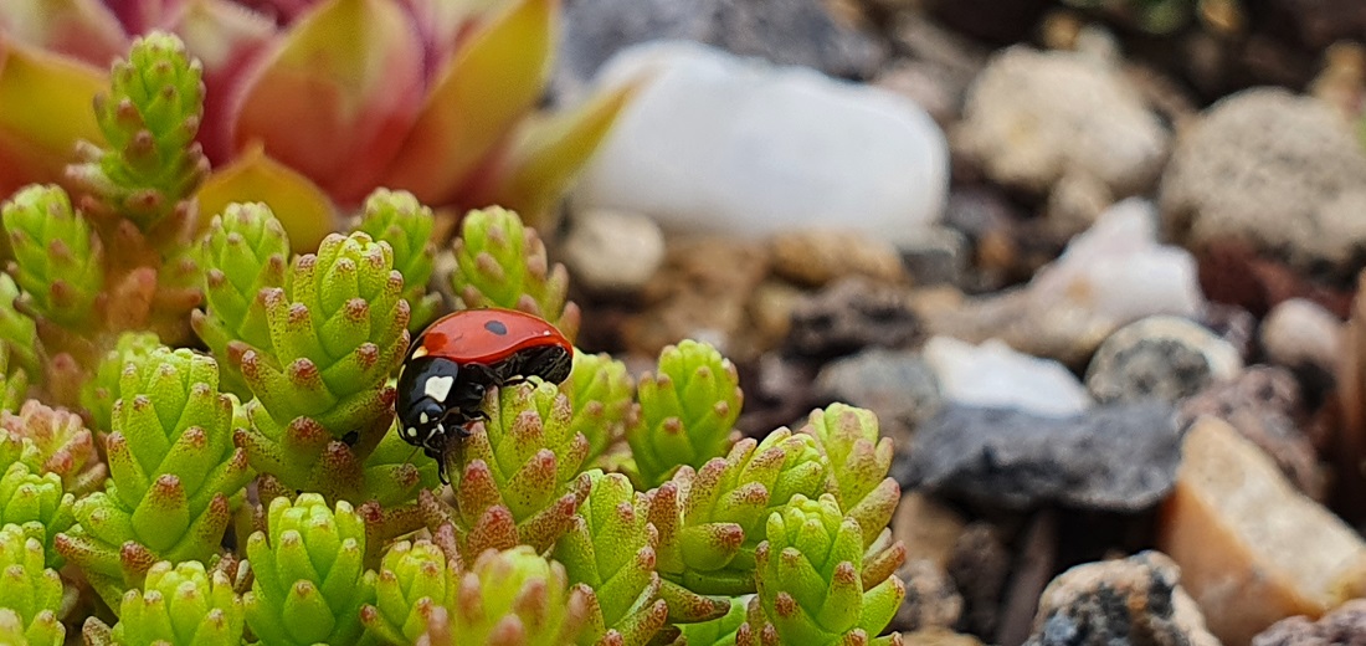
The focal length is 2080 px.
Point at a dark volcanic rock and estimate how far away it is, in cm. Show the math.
Location: (1049, 456)
Edges: (910, 456), (1177, 456)
Span in pixels = 1177 - 910 = 267 px
Actual span ≈ 1.4 cm
Depth = focal length * actual span / span in pixels = 2080 * 1.4 / 267 = 10.9 cm
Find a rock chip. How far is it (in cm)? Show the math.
Location: (764, 149)
Edges: (614, 129), (946, 174)
Span in pixels = sqrt((946 - 614)^2 + (174 - 129)^2) = 335 px
Actual span ≈ 2.5 cm
Depth = focal length * actual span / span in pixels = 2080 * 2.5 / 335 = 15.5 cm
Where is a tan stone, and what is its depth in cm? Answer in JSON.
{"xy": [833, 257], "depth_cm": 14.7}
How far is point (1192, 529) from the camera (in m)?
0.11
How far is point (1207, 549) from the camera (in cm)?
10.7
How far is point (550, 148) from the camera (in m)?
0.13
